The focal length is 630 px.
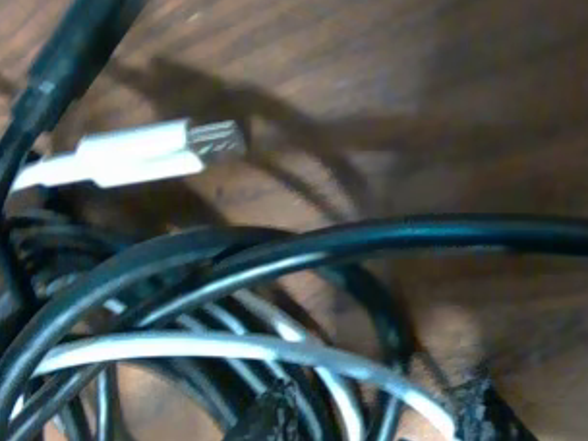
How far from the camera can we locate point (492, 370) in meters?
0.088

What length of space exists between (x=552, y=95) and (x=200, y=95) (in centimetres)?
5.5

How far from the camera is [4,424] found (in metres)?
0.093

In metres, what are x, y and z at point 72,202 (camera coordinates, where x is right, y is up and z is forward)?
(-0.044, 0.004, 0.133)

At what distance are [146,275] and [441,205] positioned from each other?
4.3cm

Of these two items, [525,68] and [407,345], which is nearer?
[525,68]

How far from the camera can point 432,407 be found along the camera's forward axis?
92 mm

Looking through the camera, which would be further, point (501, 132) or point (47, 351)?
point (47, 351)

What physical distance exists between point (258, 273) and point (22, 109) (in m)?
0.046

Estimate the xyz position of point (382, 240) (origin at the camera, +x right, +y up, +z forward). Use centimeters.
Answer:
(1.1, -0.2, 7.5)

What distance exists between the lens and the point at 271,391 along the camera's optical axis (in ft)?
0.321

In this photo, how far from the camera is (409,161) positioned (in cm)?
8.2

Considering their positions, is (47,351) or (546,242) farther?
(47,351)

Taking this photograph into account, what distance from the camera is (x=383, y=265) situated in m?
0.092

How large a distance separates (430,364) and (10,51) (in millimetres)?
98

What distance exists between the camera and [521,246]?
0.224ft

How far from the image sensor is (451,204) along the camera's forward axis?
8.1 centimetres

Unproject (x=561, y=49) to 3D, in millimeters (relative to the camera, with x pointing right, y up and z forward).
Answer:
(29, 18, 64)

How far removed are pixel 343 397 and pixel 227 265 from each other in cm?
3.0

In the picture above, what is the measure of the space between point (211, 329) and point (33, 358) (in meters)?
0.026

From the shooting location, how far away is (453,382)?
9.3 cm
